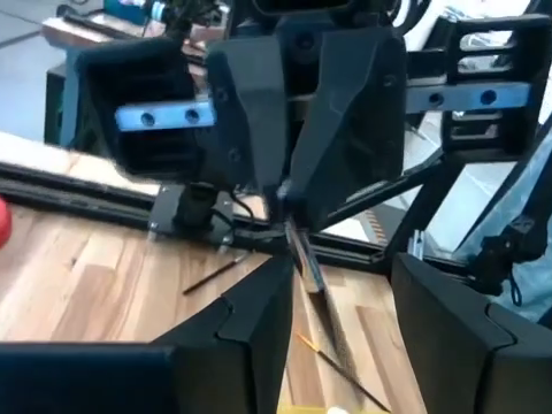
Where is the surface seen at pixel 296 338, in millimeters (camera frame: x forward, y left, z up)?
(492, -28, -175)

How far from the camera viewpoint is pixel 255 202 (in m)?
0.739

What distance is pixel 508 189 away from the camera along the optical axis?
2.263m

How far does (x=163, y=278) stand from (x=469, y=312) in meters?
0.488

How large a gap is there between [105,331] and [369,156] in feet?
1.272

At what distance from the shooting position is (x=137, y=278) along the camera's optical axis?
498mm

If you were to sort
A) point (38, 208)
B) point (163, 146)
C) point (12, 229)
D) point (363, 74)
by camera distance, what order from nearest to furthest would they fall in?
1. point (363, 74)
2. point (163, 146)
3. point (12, 229)
4. point (38, 208)

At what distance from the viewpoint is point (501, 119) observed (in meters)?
0.152

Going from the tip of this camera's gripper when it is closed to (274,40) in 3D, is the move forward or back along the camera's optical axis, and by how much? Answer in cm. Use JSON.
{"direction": "forward", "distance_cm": 2.5}

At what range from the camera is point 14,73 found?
291.1cm

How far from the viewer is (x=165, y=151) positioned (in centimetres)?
18.6

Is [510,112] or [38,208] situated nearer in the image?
[510,112]

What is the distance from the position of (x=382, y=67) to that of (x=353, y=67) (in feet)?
0.039

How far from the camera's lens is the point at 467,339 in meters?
0.061

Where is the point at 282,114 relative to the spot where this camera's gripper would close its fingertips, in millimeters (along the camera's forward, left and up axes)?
(6, 19, 48)

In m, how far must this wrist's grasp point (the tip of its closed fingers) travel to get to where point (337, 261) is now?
0.561

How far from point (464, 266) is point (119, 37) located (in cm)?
148.6

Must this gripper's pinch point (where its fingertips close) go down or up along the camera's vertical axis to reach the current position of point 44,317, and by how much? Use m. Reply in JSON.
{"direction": "down", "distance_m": 0.097}

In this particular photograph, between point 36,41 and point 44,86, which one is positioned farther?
point 36,41

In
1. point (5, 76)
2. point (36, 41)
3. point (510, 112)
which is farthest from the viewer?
point (36, 41)

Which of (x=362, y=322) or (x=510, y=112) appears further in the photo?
(x=362, y=322)

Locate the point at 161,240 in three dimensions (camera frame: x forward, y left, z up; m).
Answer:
(0.574, 0.169, -0.051)

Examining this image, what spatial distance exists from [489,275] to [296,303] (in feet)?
1.451

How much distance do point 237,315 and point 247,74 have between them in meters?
0.091

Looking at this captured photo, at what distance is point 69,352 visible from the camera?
38mm

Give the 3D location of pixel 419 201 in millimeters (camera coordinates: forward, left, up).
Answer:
(603, -240, 9)

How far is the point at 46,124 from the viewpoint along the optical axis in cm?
191.1
